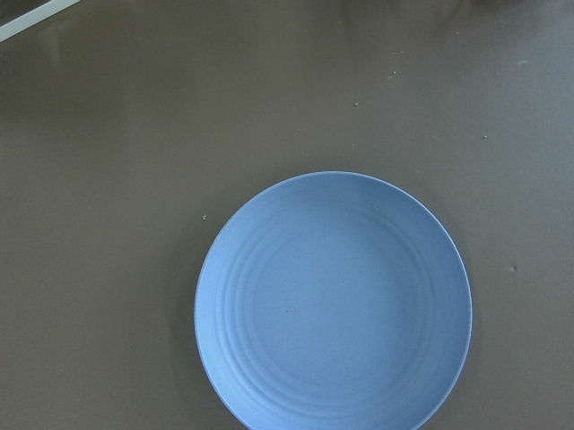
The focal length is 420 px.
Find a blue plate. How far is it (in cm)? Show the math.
Pixel: (333, 300)
Opposite edges: (195, 300), (471, 300)
Size in pixels = 471 − 195 = 276 px
Physical size ≈ 22.8 cm
Depth = focal length × physical size ÷ size in pixels = 420 × 22.8 ÷ 276 = 34.7 cm
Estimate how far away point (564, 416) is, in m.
0.360
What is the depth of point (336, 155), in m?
0.371
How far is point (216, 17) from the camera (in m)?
0.376
